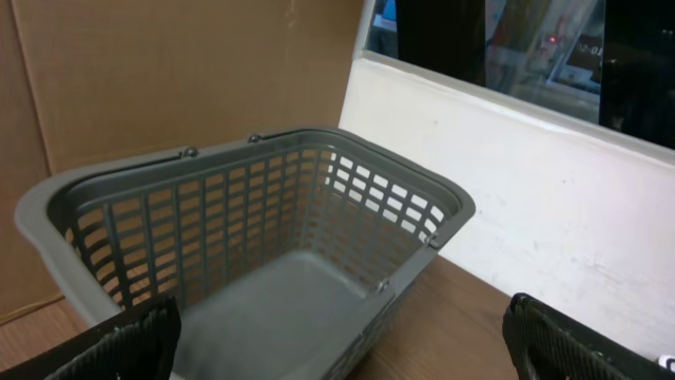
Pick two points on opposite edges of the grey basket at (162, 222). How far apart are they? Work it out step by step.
Physical size ~ 33.5 cm
Edge pixels: (48, 179), (410, 282)
Size in pixels = sqrt((410 - 48)**2 + (282 - 179)**2) = 376 px
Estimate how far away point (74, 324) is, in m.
0.487
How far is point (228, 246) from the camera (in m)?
0.514
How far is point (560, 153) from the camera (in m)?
0.613
